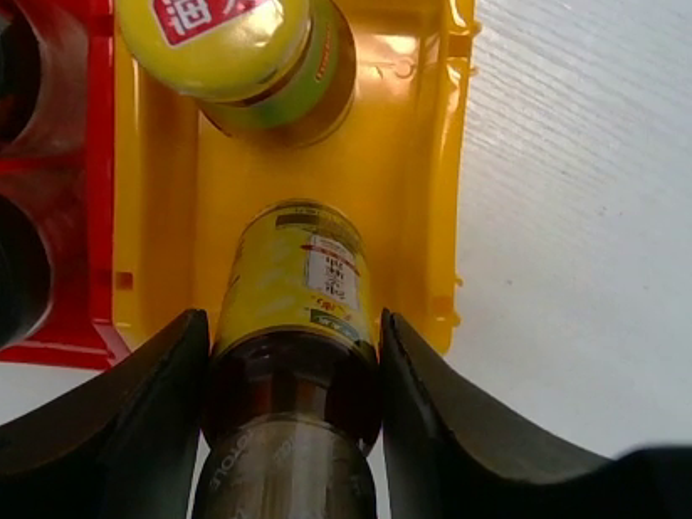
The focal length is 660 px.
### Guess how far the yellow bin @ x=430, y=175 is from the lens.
About 226 mm

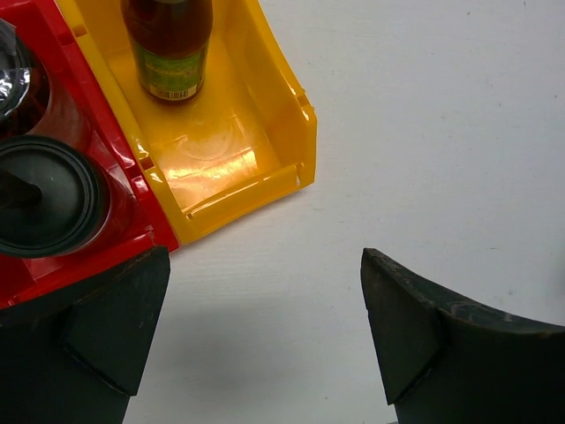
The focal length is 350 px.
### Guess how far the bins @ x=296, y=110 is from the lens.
About 243 mm

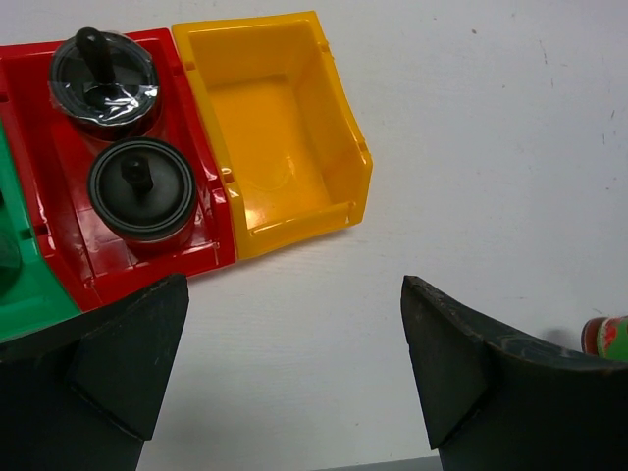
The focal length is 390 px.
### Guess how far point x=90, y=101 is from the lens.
About 223 mm

